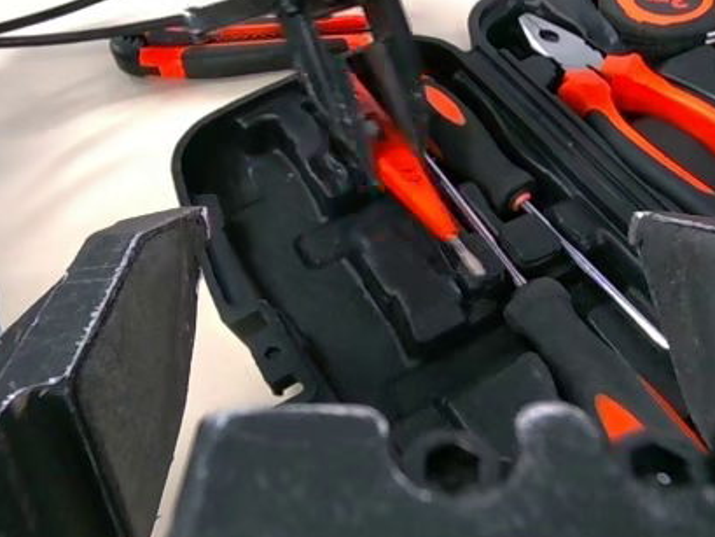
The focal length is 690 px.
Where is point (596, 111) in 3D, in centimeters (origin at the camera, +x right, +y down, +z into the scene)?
(9.7, -6.4, 27.4)

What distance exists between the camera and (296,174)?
300 mm

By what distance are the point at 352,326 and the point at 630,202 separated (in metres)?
0.11

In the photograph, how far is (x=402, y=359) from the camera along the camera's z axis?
0.813 ft

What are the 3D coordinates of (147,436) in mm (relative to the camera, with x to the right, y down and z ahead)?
(-22, 17, 75)

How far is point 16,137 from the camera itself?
1.136 feet

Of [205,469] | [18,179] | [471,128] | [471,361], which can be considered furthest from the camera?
[18,179]

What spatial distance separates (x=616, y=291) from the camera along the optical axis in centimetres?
23.9

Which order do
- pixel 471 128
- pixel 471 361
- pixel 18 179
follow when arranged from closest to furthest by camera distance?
pixel 471 361
pixel 471 128
pixel 18 179

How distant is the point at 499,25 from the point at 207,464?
31.6cm

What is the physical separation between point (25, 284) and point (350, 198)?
0.14 meters

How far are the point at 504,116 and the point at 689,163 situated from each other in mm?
74

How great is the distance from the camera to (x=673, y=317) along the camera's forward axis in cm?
9.0

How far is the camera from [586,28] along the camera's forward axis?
31.2 centimetres

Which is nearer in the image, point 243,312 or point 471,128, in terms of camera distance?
point 243,312

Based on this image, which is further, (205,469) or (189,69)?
(189,69)

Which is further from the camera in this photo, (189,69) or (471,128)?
(189,69)

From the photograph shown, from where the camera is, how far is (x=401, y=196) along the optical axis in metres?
0.26

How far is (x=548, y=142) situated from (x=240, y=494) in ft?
0.80

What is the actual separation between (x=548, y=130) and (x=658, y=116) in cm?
5.0

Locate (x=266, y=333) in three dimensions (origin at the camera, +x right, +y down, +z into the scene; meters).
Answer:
(-0.030, 0.021, 0.237)

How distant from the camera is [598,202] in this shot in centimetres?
25.1

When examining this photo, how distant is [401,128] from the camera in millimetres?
263
